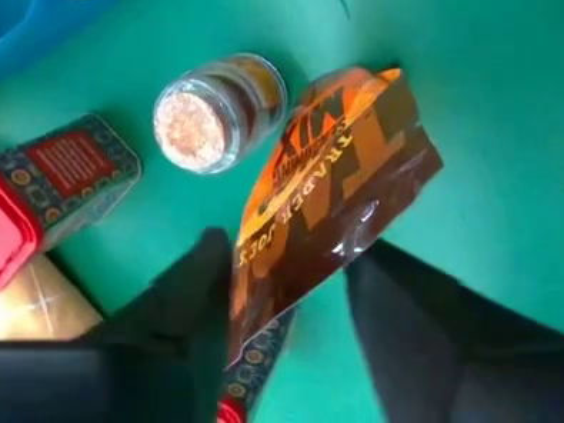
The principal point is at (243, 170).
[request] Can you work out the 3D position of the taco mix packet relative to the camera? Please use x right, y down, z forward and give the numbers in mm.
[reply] (17, 3, 82)
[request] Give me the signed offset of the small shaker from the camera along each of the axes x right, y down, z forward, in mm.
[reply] (-10, -23, 170)
